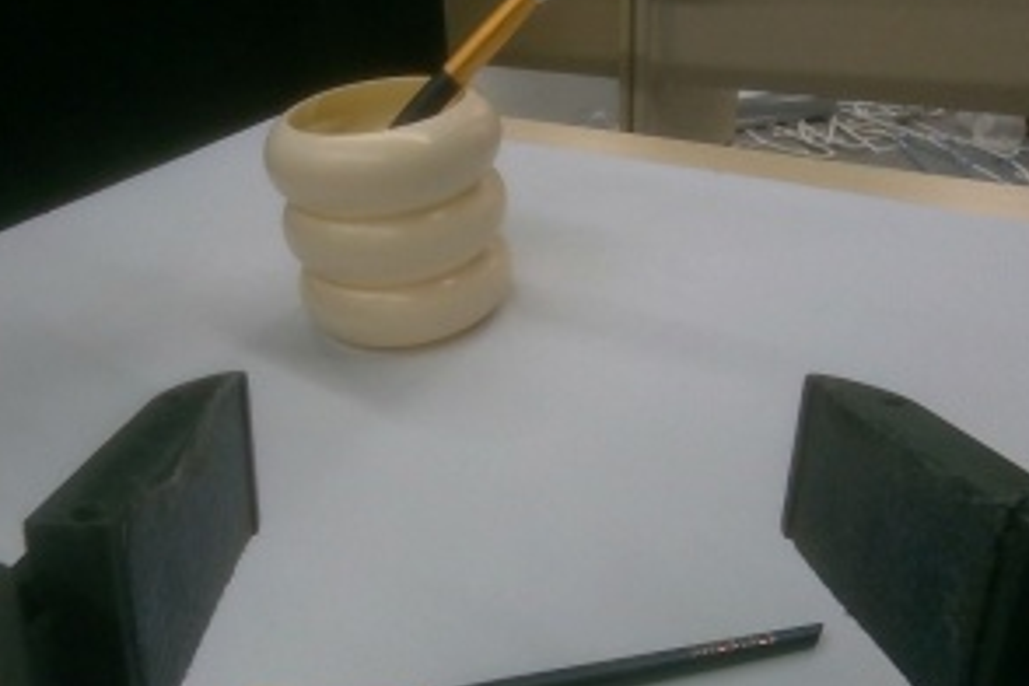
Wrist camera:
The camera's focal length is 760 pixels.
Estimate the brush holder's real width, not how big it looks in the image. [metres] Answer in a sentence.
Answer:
A grasp on the brush holder requires a jaw opening of about 0.096 m.
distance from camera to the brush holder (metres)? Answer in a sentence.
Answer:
Seen from the camera, the brush holder lies at a depth of 0.298 m.
